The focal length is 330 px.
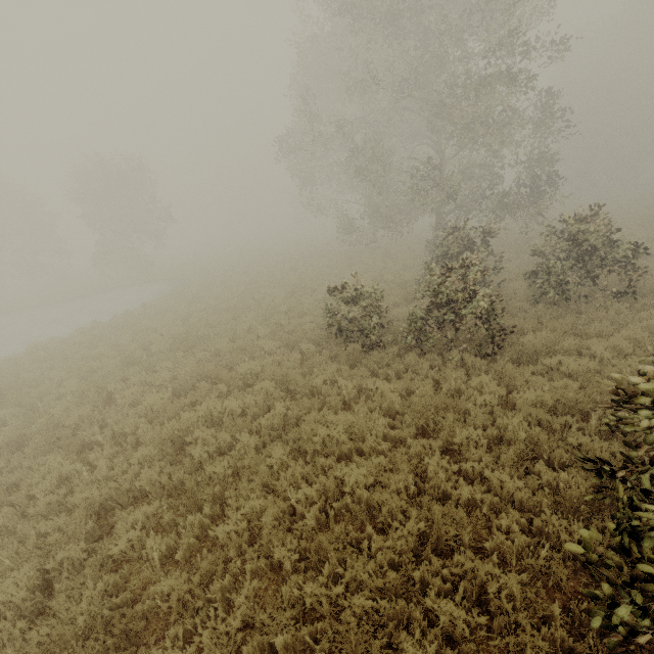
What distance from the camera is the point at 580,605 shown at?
370 centimetres

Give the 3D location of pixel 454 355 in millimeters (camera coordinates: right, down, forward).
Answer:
(3407, 753, 8758)

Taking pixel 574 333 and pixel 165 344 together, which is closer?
pixel 574 333

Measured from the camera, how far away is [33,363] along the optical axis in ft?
42.8

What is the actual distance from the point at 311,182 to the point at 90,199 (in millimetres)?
20223

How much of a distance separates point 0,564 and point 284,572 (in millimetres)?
5000

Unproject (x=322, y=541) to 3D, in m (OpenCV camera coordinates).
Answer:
(-0.07, 3.03, 4.63)

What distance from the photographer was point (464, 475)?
5719mm

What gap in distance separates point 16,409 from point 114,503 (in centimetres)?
631

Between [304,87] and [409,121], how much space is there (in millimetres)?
8773

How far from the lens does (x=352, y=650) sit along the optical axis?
3.71 metres

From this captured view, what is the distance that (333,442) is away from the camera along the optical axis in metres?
6.48

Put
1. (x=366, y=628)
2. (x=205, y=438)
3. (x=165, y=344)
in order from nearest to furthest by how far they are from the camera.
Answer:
(x=366, y=628), (x=205, y=438), (x=165, y=344)

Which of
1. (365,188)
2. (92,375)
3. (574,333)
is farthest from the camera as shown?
(365,188)

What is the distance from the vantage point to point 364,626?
352 cm

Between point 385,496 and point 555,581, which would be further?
point 385,496

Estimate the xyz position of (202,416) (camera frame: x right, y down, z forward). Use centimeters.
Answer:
(-310, 223, 816)

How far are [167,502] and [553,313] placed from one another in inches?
445

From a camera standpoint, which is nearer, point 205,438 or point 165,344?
point 205,438

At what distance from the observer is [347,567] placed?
4328mm
